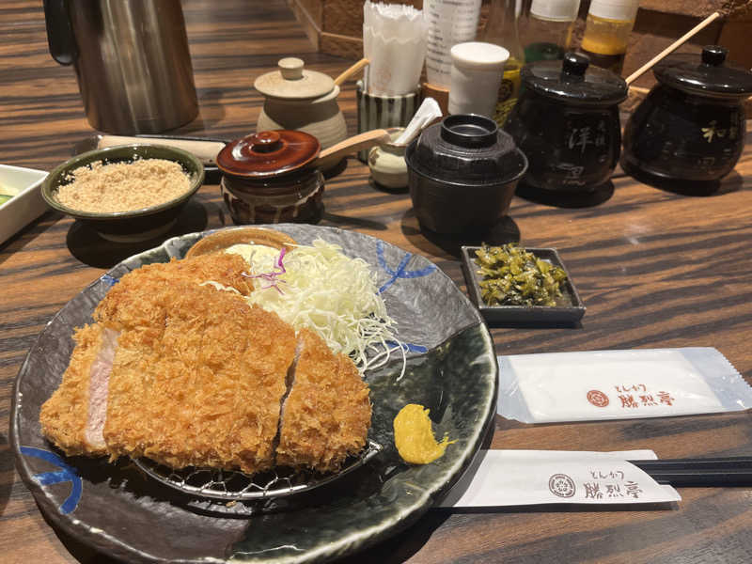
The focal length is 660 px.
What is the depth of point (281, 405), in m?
0.372
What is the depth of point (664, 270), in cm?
53.6
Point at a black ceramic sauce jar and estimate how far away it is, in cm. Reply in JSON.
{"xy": [568, 124], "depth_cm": 55.1}
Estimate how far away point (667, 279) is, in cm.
52.6
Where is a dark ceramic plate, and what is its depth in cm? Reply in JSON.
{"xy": [521, 312], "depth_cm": 46.0}
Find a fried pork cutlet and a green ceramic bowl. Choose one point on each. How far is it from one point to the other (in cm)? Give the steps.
Fried pork cutlet: pixel (204, 379), depth ≈ 36.8 cm
Green ceramic bowl: pixel (126, 219), depth ≈ 48.6 cm
Gap across the image ≈ 13.4 cm
Depth gap = 48.6 - 36.8 = 11.8 cm
Distance = √(gap across the image² + depth gap²) = √(13.4² + 11.8²) = 17.9 cm
